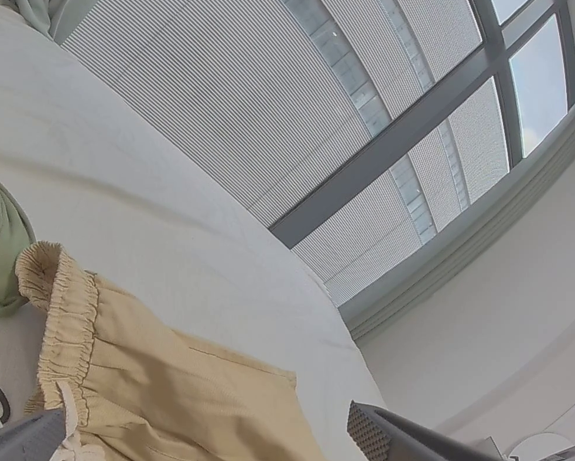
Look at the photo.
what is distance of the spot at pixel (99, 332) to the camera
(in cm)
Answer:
That's 14.3 centimeters.
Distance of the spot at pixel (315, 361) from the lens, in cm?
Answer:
That's 72.2 centimeters.
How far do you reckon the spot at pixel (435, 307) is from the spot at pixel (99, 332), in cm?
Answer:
Around 224.3 centimeters, point to point.
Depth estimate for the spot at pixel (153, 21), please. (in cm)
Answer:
I'd estimate 86.9 centimeters.
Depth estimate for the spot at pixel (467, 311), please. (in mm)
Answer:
It's roughly 1913 millimeters from the lens.
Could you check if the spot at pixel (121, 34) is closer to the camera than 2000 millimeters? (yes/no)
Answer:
yes
